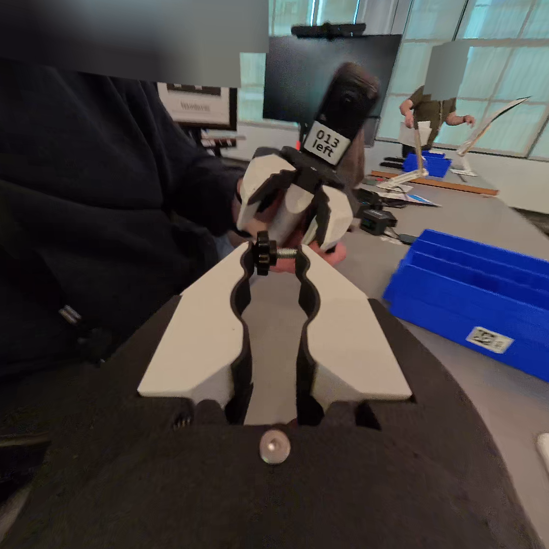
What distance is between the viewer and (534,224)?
362.2cm

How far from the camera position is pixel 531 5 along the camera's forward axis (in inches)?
126.32

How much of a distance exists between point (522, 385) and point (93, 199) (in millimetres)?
549

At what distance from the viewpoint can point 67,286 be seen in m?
0.210

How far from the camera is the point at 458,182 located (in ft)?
5.356

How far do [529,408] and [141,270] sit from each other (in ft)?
1.594

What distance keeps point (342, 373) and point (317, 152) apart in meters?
0.252

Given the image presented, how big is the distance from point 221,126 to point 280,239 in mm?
707

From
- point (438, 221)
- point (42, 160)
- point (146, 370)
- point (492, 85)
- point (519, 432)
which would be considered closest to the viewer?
point (146, 370)

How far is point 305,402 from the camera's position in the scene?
285mm

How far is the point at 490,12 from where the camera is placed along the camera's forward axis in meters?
3.374

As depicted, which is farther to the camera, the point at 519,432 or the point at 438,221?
the point at 438,221

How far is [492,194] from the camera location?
5.023ft

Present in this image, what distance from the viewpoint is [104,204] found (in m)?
0.242

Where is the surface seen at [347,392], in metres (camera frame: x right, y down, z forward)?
(0.018, 0.029, 0.064)

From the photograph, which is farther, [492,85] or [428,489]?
[492,85]

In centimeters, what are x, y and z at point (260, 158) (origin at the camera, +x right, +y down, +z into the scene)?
(-1.1, -9.3, 20.1)
